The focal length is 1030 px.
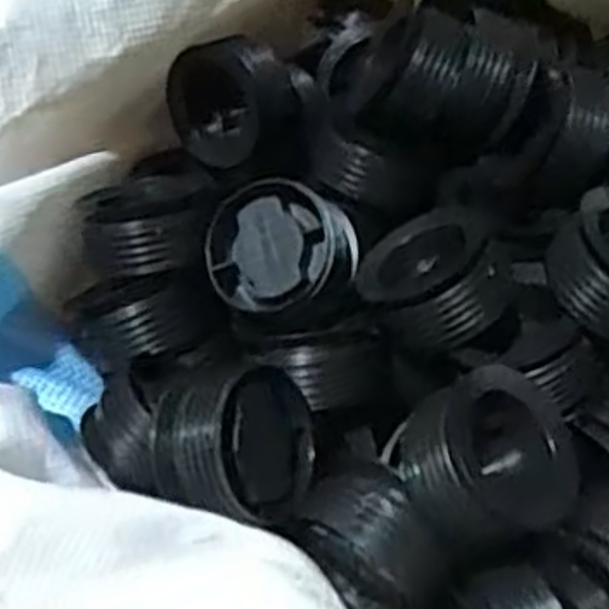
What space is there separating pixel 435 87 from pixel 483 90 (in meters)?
0.022

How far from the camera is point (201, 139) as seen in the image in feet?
1.656

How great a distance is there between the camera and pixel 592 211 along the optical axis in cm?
40.6

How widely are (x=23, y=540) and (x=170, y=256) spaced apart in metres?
0.154

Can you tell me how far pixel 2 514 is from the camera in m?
0.319

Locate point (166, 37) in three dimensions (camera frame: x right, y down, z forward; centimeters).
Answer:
(-6.3, -12.3, 46.4)

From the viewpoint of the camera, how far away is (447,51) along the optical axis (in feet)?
1.462

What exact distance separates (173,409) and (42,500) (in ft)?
0.212

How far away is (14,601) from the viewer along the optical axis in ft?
1.027

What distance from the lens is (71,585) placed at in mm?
324

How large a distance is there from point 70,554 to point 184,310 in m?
0.135

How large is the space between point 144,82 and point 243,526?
234 mm

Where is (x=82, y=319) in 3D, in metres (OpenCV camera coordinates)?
(-0.095, 0.006, 0.439)

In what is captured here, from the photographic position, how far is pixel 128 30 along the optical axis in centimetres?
44.1

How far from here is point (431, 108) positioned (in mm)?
456

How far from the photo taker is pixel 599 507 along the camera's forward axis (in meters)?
0.363

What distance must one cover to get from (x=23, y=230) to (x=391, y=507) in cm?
18.4

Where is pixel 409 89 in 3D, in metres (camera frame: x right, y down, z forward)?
(0.046, -0.096, 0.451)
